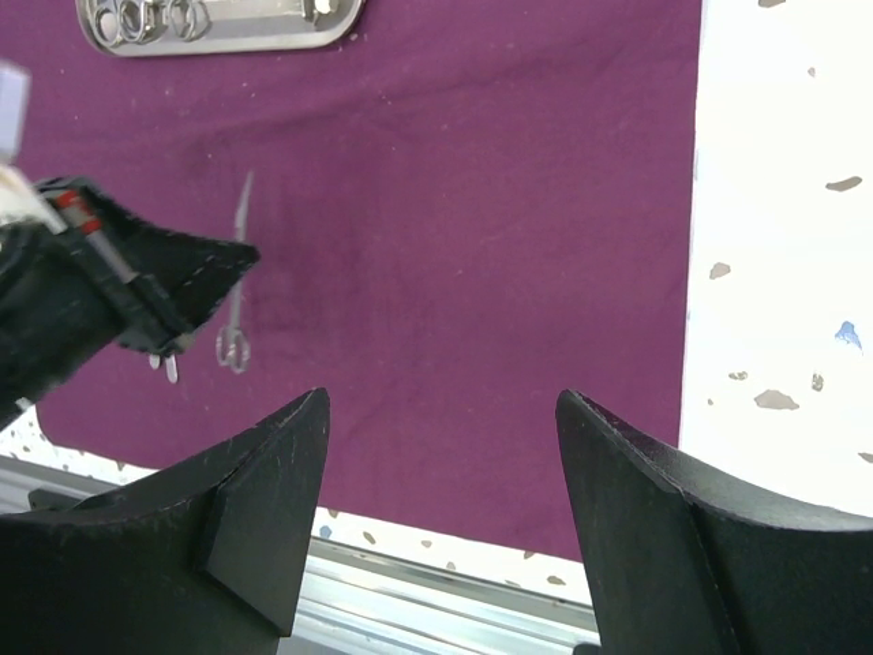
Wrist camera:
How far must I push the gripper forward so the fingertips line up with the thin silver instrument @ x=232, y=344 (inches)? 7.3 in.
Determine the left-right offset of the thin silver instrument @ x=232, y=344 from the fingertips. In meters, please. Something like 0.170 m left.
